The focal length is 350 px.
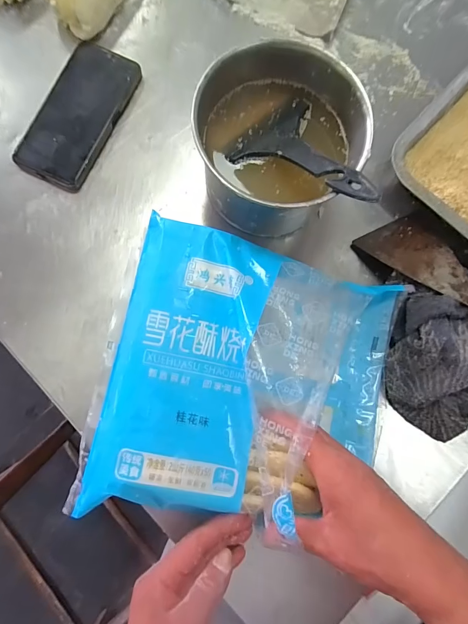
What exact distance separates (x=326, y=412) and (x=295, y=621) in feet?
0.651

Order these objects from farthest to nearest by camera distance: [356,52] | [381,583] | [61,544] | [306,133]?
[61,544] → [356,52] → [306,133] → [381,583]

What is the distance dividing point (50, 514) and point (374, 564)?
123.4cm

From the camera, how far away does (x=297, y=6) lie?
41.7 cm

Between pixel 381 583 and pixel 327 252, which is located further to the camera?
pixel 327 252

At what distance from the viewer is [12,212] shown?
38.1 centimetres

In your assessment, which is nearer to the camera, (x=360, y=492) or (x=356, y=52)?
(x=360, y=492)

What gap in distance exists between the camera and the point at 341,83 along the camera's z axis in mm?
322

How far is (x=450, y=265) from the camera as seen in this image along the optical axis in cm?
36.6

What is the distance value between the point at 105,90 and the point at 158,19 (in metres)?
0.123

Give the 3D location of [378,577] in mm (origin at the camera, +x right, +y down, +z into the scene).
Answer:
(98, 181, 239)

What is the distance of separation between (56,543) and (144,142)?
1.285m

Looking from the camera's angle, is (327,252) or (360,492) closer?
(360,492)

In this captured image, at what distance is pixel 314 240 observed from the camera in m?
0.400

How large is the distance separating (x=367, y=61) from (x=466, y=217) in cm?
23.4

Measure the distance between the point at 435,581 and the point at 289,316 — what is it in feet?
0.688

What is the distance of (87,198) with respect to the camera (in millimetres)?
388

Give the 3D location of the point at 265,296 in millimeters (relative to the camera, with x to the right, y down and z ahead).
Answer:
(29, -15, 320)

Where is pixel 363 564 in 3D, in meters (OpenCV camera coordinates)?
(0.090, 0.175, 0.243)

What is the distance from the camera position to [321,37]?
43.1 centimetres

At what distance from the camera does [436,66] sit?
1.460 ft

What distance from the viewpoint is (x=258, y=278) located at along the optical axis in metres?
0.326

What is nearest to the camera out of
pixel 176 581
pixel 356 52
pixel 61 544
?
pixel 176 581
